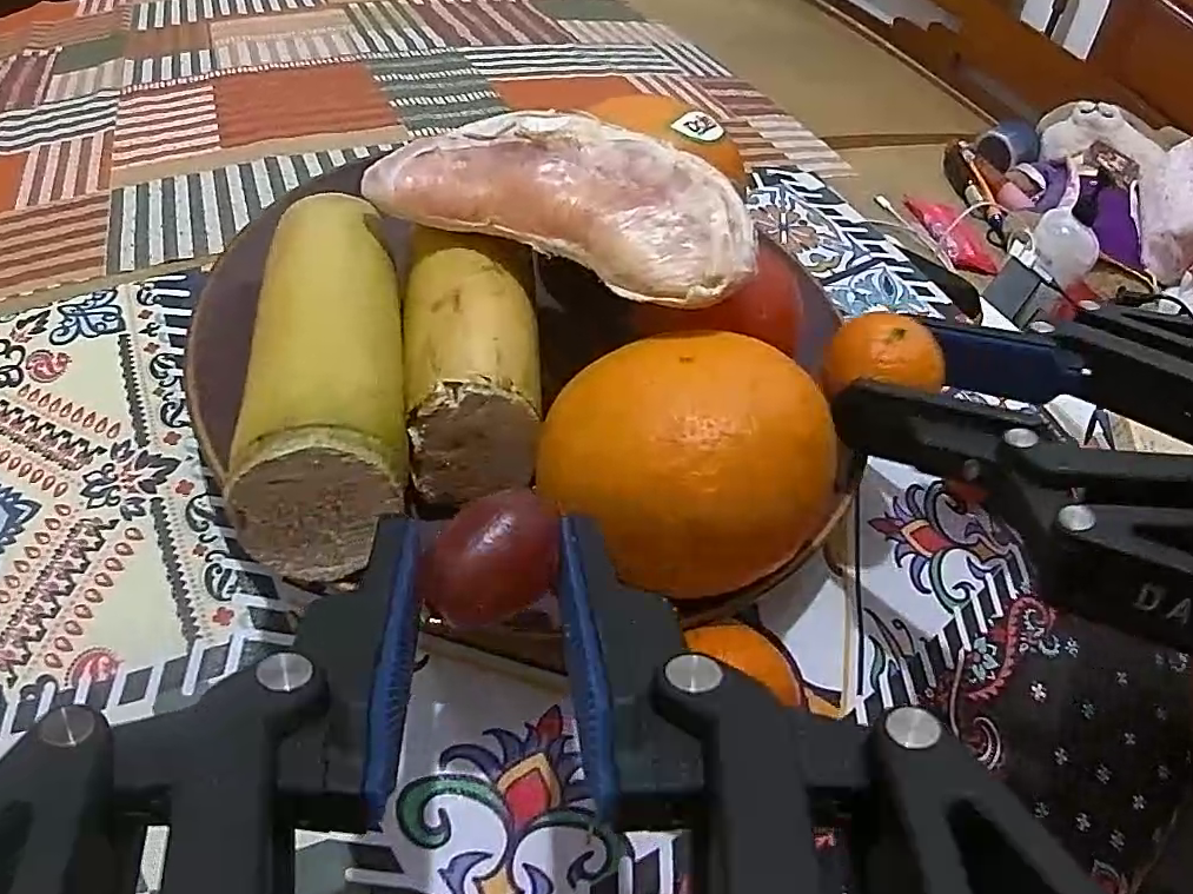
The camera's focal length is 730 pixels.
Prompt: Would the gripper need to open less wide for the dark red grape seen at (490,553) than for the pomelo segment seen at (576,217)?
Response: yes

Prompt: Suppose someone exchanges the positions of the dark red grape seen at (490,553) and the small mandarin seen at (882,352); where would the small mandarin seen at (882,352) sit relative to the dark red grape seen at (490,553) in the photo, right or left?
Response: left

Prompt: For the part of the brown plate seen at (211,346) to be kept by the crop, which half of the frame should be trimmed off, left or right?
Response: right

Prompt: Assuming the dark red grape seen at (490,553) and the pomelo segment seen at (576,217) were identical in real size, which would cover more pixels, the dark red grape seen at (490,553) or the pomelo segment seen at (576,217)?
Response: the dark red grape

